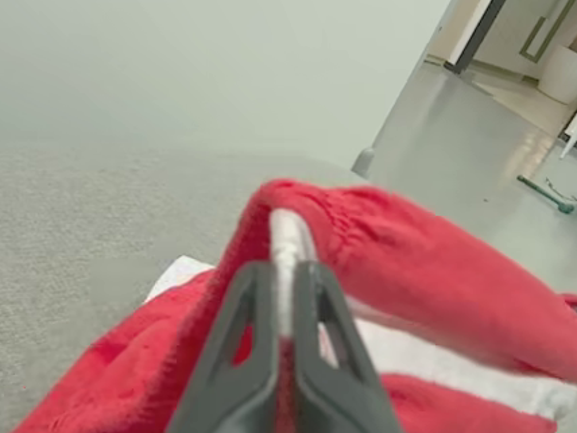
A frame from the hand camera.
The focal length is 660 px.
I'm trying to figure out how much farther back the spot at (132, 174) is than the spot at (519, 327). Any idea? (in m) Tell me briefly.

I'd say 0.356 m.

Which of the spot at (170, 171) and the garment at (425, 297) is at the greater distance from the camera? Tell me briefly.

The spot at (170, 171) is the more distant one.

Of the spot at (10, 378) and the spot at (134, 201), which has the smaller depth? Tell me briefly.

The spot at (10, 378) is nearer.

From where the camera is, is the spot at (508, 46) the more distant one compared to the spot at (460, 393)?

Yep.

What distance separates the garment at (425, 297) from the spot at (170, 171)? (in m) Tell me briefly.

Roughly 0.425 m in a straight line.

